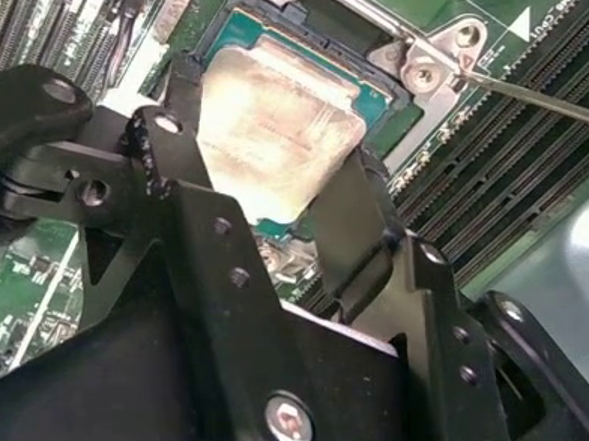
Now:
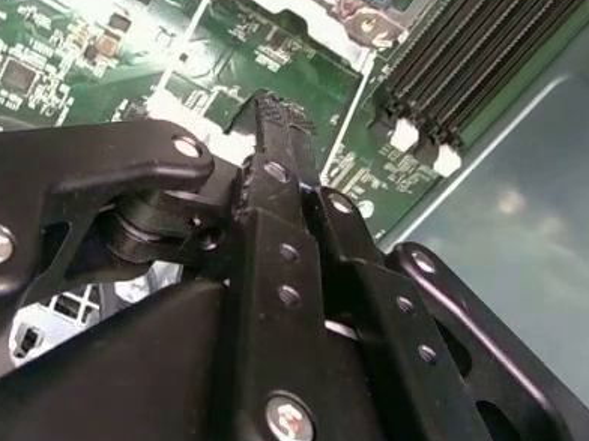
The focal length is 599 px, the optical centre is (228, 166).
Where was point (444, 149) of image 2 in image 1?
hidden
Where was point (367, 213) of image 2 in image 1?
hidden
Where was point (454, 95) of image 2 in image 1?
hidden
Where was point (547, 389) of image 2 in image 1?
on the gripper
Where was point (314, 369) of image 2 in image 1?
on the gripper
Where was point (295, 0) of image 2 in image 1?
hidden
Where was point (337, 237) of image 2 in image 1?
on the gripper
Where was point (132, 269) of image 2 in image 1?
on the gripper
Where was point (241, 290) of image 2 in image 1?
on the gripper
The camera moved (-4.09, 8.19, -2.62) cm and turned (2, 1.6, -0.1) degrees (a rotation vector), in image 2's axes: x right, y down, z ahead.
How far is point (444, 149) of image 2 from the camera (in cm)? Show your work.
In image 1: hidden, so can't triangulate
Depth by eye: about 22.0 cm
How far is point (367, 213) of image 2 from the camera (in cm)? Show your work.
In image 1: hidden, so can't triangulate
Depth by eye: about 24.9 cm
